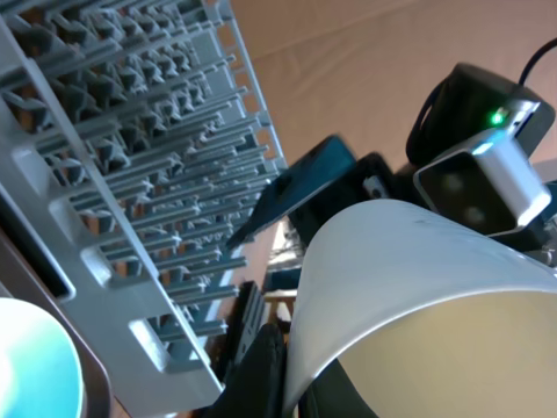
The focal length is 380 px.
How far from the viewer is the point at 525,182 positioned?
153 mm

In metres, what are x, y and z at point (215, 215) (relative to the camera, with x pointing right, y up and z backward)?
(-0.081, -0.008, -0.486)

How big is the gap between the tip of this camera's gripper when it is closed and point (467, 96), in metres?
0.204

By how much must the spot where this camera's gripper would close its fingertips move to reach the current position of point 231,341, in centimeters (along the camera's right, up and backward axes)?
(-6.8, -15.5, -44.1)

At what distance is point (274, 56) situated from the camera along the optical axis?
2.645 feet

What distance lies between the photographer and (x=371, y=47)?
2.529 feet

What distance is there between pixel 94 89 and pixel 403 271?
399mm

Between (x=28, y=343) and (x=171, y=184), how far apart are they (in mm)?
268

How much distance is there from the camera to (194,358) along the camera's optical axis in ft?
1.067

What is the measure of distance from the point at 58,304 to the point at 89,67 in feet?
0.795

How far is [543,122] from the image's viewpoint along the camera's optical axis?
232 mm

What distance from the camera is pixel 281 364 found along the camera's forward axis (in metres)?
0.076

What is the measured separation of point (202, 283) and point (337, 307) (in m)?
0.360

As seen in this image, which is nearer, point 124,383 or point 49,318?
point 49,318

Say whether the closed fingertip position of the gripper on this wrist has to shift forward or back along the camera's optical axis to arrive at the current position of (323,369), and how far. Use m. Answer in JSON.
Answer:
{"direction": "back", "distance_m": 0.028}

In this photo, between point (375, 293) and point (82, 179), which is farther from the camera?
point (82, 179)

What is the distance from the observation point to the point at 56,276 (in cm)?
27.6

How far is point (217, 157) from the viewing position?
20.02 inches

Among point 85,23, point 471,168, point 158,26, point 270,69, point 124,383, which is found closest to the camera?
point 471,168

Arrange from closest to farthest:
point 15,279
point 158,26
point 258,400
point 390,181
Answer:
point 258,400 < point 390,181 < point 15,279 < point 158,26

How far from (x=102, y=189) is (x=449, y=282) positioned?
0.744 ft

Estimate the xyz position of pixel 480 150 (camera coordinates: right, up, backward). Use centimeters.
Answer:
(8.5, 2.5, -15.7)

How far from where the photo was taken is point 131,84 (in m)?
0.443

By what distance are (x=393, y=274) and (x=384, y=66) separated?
0.797 m

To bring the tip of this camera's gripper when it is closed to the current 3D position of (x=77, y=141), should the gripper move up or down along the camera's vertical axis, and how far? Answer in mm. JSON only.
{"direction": "up", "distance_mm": 75}

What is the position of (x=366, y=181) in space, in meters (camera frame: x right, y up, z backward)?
(0.050, 0.015, -0.213)

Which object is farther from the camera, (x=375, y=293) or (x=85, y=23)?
(x=85, y=23)
